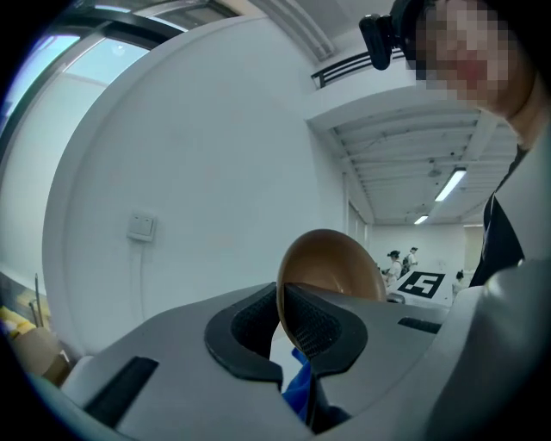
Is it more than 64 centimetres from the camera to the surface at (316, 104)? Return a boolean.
True
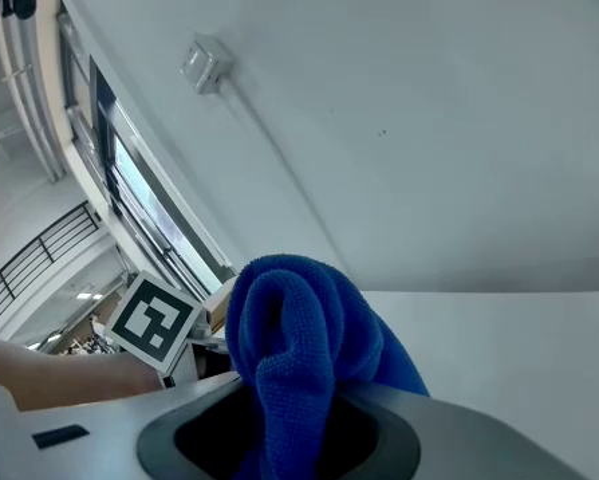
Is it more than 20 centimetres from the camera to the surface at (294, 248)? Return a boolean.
True
